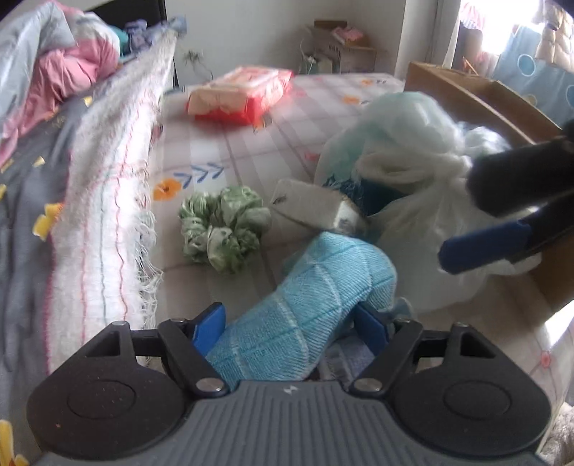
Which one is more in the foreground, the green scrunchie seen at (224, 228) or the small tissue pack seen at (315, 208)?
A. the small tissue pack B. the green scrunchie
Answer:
A. the small tissue pack
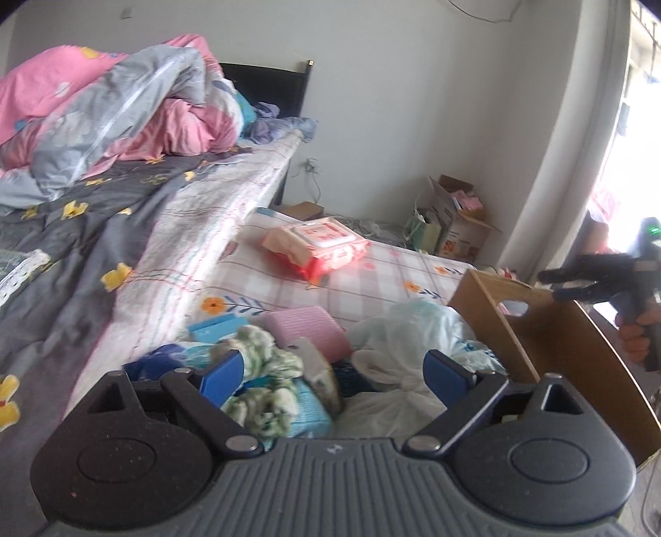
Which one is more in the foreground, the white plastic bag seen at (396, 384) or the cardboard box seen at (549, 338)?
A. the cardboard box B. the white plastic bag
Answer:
B. the white plastic bag
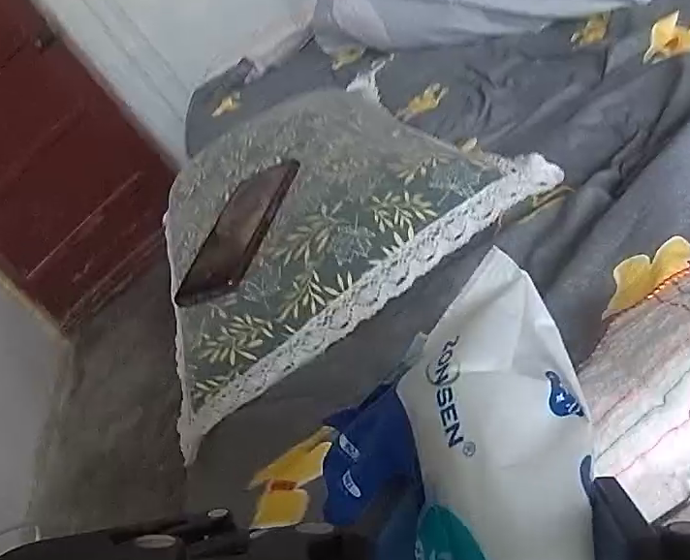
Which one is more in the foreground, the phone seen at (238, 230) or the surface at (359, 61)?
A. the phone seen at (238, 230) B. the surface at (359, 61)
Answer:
A. the phone seen at (238, 230)
